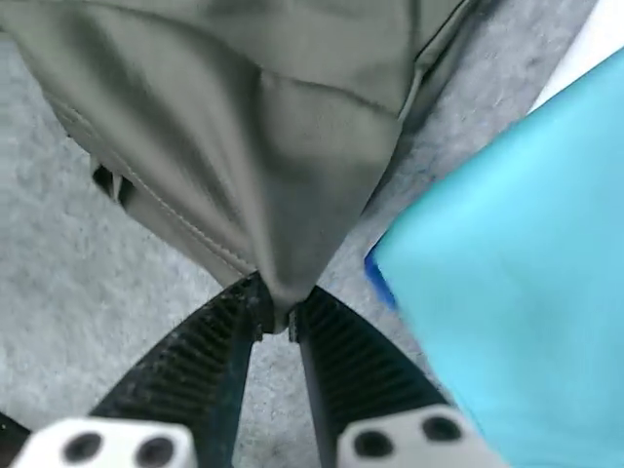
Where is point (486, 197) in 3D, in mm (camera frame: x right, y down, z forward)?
(58, -10, 143)

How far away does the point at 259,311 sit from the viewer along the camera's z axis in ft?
0.40

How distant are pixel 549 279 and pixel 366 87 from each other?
3.73 inches

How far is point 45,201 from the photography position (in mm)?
199

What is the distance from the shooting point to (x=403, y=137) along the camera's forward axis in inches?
7.36

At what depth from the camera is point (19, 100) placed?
0.601 feet

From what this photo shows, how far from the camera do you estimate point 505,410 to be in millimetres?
172

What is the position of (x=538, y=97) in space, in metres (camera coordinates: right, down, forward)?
(0.094, -0.053, 0.180)

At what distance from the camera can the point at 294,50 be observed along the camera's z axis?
166mm

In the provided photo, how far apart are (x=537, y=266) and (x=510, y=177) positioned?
0.03 meters

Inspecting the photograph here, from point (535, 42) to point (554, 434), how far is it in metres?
0.16

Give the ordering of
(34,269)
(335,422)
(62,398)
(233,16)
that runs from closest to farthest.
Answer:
(335,422), (233,16), (34,269), (62,398)

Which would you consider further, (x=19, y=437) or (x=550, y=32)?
(x=19, y=437)

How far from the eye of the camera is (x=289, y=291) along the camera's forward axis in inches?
5.15

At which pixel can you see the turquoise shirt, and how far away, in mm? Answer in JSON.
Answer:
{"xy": [517, 283], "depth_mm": 153}

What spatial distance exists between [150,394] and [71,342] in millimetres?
167

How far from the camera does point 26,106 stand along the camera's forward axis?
0.604ft

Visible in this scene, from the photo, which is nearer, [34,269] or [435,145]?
[435,145]
